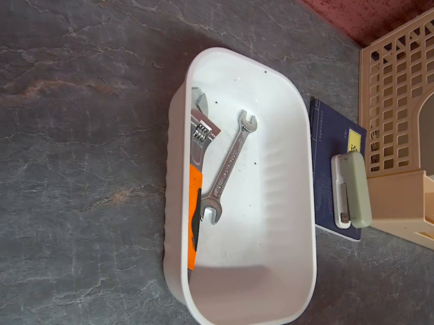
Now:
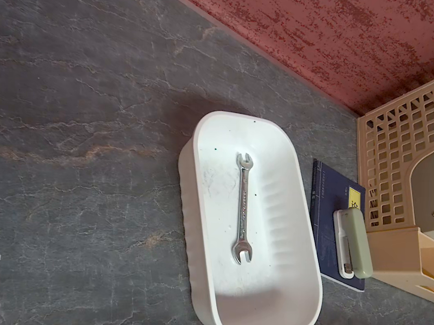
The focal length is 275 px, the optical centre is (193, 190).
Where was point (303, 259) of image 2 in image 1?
[297, 211]
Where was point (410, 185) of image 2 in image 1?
[417, 124]
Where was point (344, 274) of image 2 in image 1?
[340, 224]
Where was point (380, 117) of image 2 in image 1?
[387, 46]
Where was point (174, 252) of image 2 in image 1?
[149, 209]
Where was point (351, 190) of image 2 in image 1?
[351, 132]
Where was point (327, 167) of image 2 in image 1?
[325, 106]
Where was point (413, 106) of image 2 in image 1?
[427, 30]
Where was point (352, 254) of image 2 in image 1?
[350, 202]
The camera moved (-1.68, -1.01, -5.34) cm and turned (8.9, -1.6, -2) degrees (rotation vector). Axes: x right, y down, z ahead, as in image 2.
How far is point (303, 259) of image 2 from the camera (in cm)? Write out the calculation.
Same point in image 1: (297, 211)
Lens distortion: small
With the camera's turn undone = (297, 211) rotated by (-8.9, 1.6, 2) degrees = (307, 259)
Disparity in x = 307 - 303 = 4 px, too small to triangulate
Estimated depth: about 36.3 cm
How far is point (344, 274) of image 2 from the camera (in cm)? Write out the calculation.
Same point in image 1: (340, 224)
Lens distortion: small, but non-square pixels can throw off triangulation
Estimated depth: about 44.6 cm
